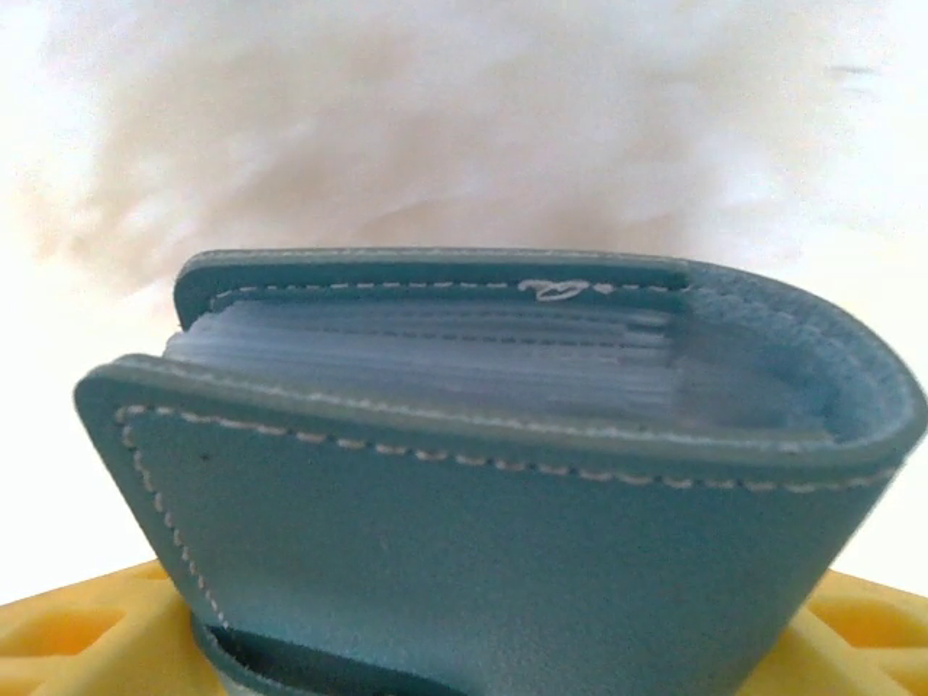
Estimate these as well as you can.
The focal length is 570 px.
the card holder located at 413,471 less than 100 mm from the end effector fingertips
Yep

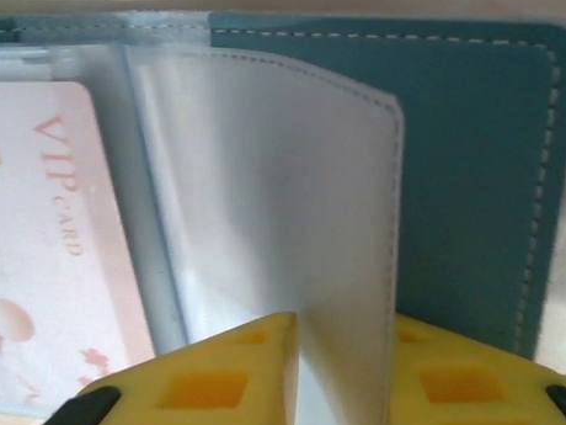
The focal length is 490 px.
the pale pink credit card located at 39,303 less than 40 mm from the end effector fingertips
Nope

